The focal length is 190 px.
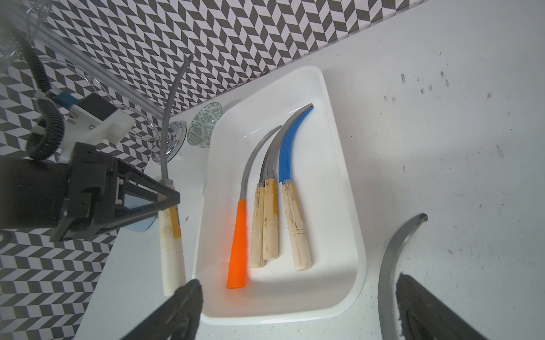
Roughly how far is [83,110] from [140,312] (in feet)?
1.253

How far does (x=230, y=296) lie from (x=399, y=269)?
0.763 feet

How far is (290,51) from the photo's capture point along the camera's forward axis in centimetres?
50.2

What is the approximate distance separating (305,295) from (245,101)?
0.340 meters

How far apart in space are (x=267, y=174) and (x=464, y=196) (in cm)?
27.4

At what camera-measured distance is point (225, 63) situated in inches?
22.33

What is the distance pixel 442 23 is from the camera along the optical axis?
309 millimetres

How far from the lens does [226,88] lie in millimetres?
641

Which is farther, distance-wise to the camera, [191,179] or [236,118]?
[191,179]

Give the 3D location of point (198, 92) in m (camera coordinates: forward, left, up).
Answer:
(0.677, 0.246, 0.245)

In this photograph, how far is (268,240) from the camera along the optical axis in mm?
291

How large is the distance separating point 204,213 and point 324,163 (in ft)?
0.708

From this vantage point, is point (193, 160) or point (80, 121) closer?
point (80, 121)

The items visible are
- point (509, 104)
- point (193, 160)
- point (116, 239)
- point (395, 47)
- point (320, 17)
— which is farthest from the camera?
point (116, 239)

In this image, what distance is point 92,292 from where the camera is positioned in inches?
22.39

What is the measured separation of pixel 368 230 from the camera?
0.240m

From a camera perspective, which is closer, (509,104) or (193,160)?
(509,104)

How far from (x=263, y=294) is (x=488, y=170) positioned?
31.8cm

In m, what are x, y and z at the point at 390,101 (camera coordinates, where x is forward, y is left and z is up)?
(0.299, -0.190, 0.102)

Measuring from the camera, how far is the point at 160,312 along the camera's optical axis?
0.076 metres

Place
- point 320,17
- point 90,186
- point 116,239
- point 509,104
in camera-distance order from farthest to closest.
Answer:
point 116,239 > point 320,17 > point 509,104 > point 90,186

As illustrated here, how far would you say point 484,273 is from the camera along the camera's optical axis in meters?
0.171

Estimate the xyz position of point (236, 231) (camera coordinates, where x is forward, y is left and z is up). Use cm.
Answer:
(34.3, 6.1, -10.3)
